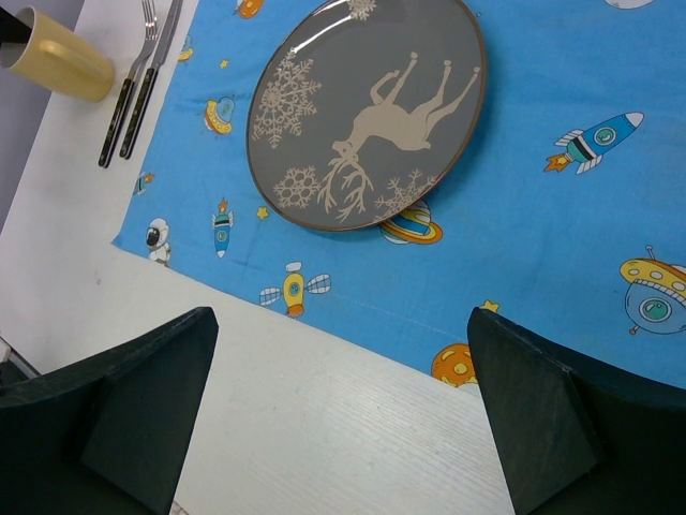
If the gripper is at the image centre, which way, left or right, must it move in the image to reach the placemat located at (x=557, y=214)?
right
Would the part of the placemat located at (x=557, y=214) be in the half of this photo touching the neighbouring image if the neighbour went on the right?
yes
